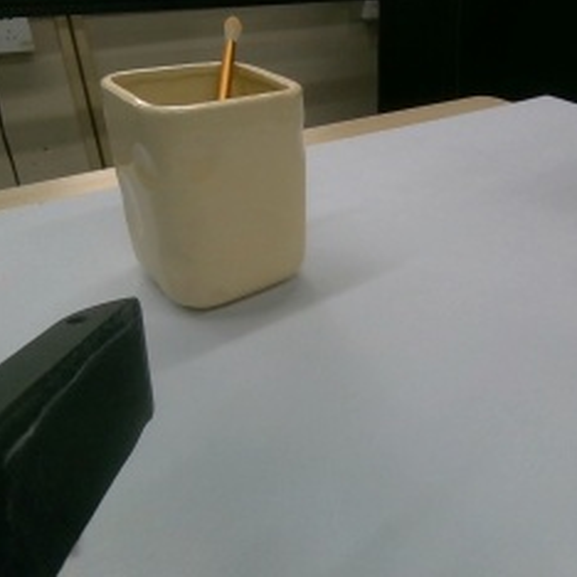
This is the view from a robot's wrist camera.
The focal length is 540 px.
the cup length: 13.5cm
